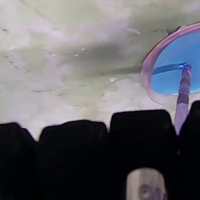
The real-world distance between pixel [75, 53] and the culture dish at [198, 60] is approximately 94 mm.
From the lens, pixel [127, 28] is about 147 mm away.
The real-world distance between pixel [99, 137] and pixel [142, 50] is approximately 111 mm.
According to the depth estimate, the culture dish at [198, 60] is 179 mm from the camera.
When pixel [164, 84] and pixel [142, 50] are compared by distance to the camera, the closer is pixel [142, 50].
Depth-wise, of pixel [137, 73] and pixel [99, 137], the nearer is pixel [99, 137].
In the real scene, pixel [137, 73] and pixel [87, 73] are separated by 39 mm, point to point.
